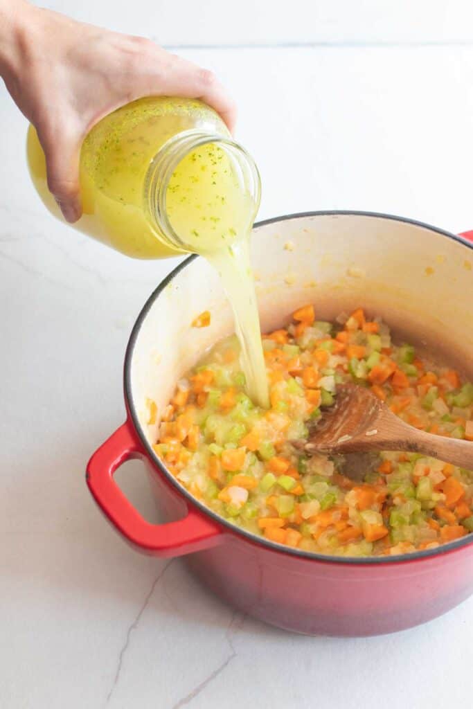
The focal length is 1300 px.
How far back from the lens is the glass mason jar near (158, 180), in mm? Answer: Approximately 830 millimetres.
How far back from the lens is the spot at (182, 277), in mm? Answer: Approximately 928 millimetres.
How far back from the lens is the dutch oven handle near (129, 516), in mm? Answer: Approximately 778 millimetres.
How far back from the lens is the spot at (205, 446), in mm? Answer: Approximately 939 millimetres.
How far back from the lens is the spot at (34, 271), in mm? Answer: Approximately 1112 millimetres.
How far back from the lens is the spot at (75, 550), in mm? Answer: Approximately 930 millimetres.
